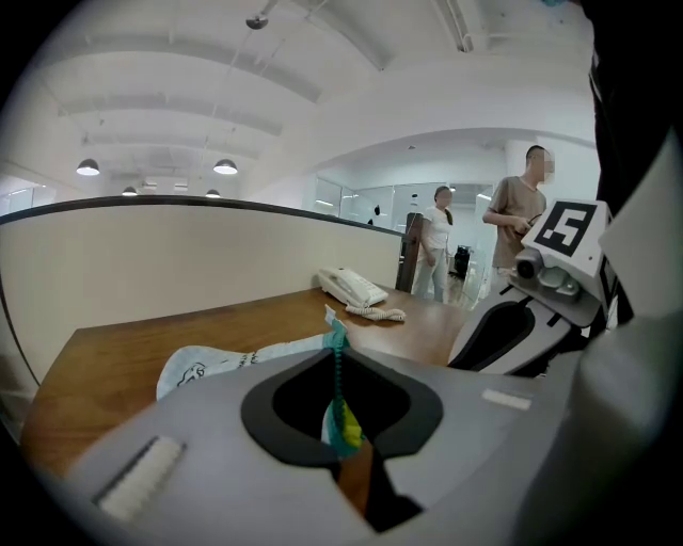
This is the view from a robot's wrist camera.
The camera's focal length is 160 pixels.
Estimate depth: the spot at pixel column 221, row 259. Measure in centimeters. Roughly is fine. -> 35 cm
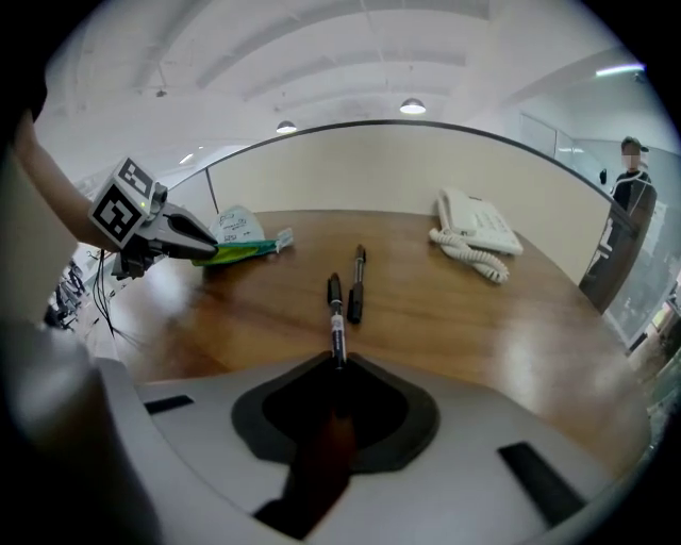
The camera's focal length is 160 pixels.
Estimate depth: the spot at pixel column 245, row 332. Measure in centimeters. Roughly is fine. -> 14 cm
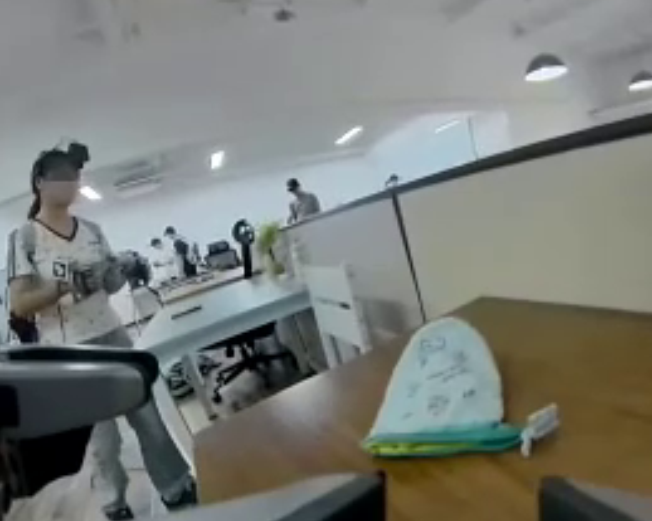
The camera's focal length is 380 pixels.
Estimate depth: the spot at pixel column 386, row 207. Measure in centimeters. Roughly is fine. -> 104 cm
